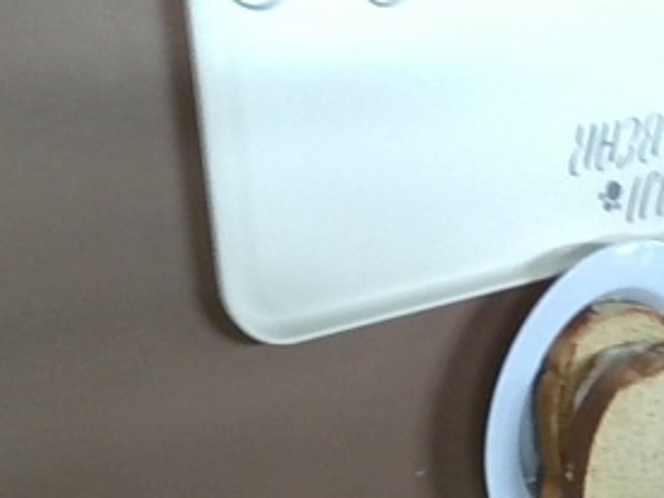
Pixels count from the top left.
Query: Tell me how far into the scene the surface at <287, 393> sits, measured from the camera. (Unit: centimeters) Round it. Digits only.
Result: 47
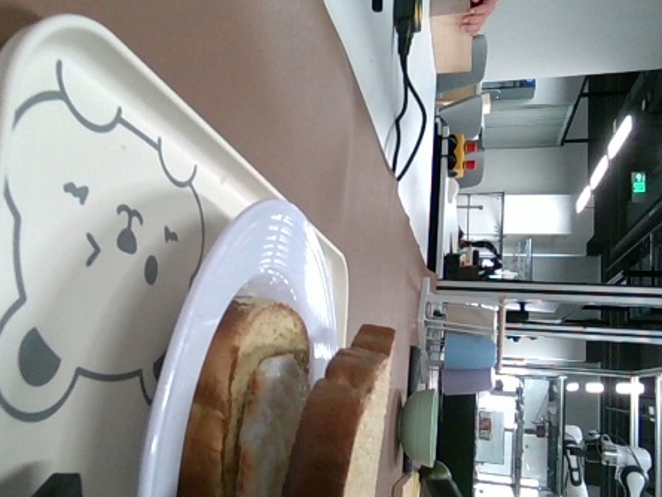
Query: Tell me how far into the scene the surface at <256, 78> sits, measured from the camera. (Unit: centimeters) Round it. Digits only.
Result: 32
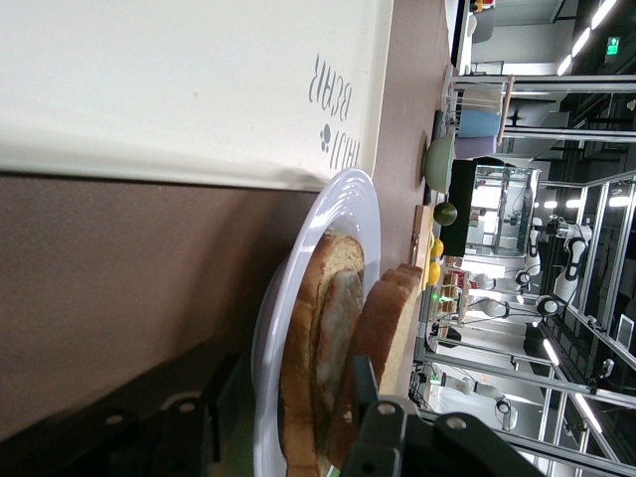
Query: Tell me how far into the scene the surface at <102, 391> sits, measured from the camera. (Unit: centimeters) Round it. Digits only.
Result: 12
